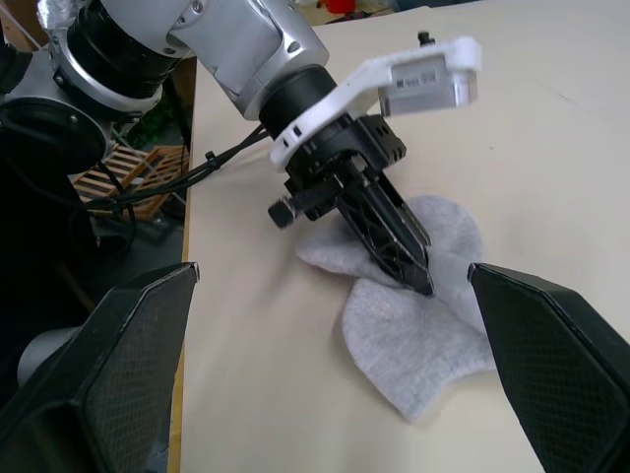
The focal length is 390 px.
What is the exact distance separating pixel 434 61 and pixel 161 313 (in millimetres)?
148

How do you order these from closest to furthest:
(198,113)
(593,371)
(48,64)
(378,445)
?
(593,371) < (378,445) < (48,64) < (198,113)

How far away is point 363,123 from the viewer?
19.9 cm

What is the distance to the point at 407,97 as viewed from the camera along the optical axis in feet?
0.576

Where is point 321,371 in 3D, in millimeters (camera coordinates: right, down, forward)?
(3, 71, 196)

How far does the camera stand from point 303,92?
0.206 meters

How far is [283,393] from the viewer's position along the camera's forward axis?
0.634 feet

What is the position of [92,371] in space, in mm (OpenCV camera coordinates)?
(-32, 20, 55)

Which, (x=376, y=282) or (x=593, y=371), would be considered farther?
(x=376, y=282)

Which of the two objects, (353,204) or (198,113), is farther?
(198,113)

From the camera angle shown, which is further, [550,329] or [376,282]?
[376,282]

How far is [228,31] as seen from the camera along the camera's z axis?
0.197 metres

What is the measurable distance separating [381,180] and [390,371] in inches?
3.98

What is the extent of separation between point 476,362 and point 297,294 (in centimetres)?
10.5

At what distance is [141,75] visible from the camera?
0.240 meters

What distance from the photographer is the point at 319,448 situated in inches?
6.81

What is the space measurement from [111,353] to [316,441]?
14.3 centimetres

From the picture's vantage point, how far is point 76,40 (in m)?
0.225

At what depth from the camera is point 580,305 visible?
69 millimetres

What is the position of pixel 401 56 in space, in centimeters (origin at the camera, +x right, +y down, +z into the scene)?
(3.8, -7.7, 16.7)

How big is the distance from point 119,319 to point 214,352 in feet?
0.531

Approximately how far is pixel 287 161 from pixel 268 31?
6.6 cm

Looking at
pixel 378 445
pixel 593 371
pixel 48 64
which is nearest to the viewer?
pixel 593 371
